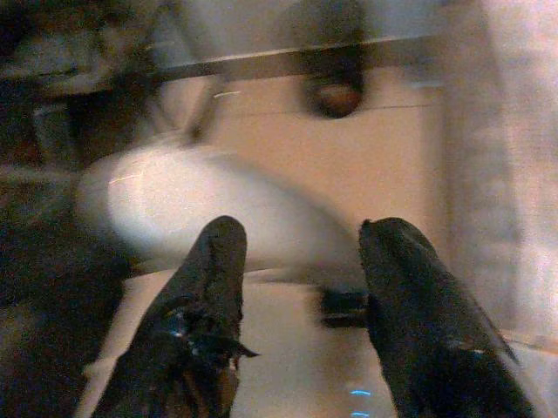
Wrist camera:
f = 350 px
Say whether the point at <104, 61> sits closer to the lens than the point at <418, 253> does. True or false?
False.

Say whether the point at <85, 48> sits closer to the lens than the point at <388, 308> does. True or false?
False.

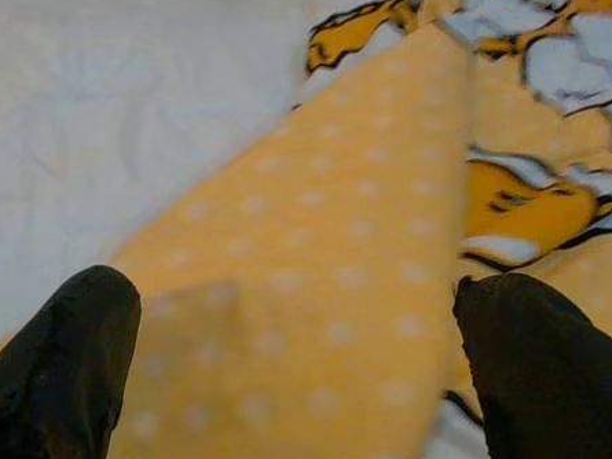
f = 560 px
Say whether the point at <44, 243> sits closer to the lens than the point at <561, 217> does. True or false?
True.

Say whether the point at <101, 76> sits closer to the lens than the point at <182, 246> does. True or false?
False.

